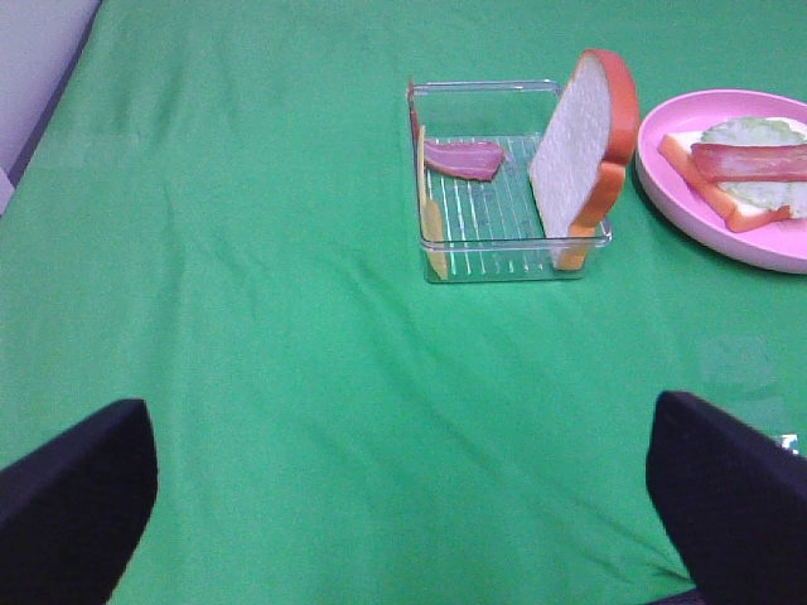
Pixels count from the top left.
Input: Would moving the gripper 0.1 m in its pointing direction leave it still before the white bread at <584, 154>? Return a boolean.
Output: true
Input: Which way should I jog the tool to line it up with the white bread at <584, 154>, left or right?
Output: right
